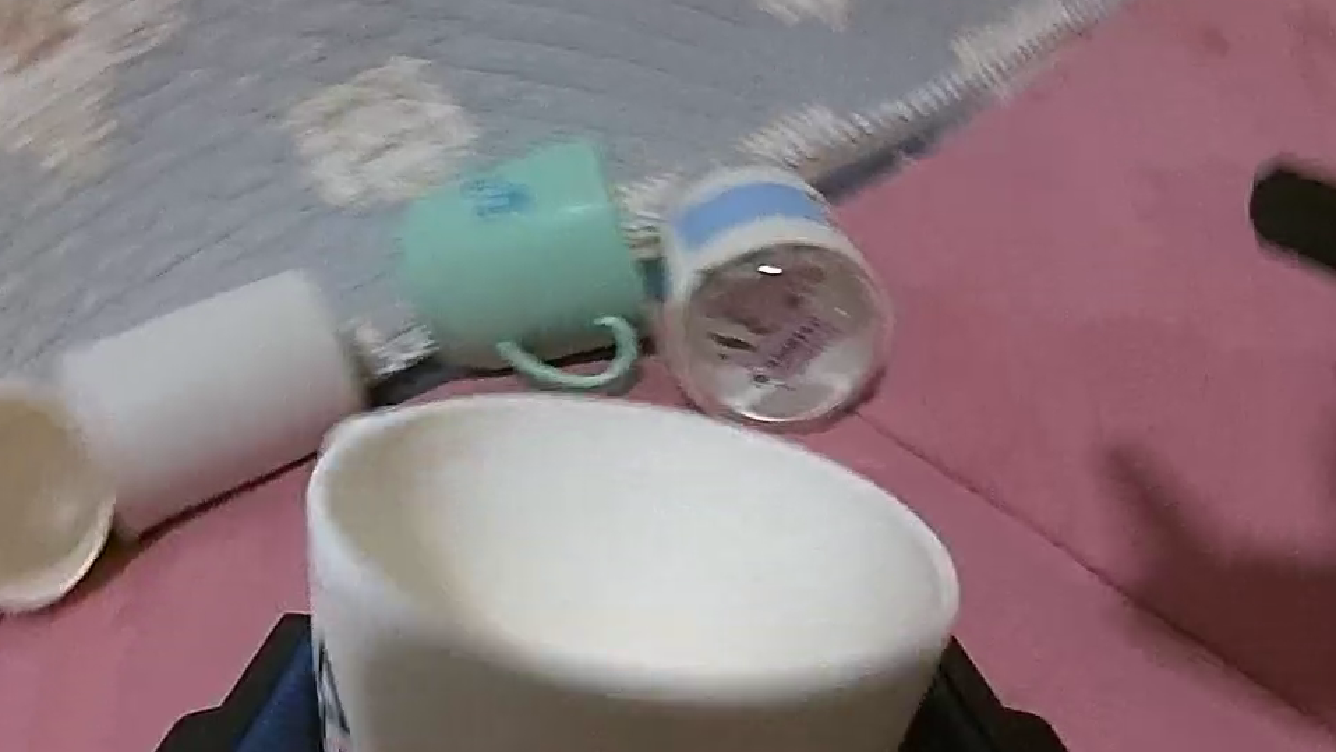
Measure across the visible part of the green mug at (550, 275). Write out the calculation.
Real size ≈ 8.7 cm
Endpoints: (421, 319), (629, 249)
Size in pixels = √((629 - 421)² + (319 - 249)²) = 219 px
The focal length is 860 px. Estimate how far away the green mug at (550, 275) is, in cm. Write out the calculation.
Depth = focal length · real size / size in pixels = 860 · 8.7 / 219 = 34.2 cm
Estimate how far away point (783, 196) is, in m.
0.318
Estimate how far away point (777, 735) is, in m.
0.073
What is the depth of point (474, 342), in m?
0.341
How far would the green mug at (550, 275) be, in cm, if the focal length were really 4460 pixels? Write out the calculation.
Depth = focal length · real size / size in pixels = 4460 · 8.7 / 219 = 177.2 cm
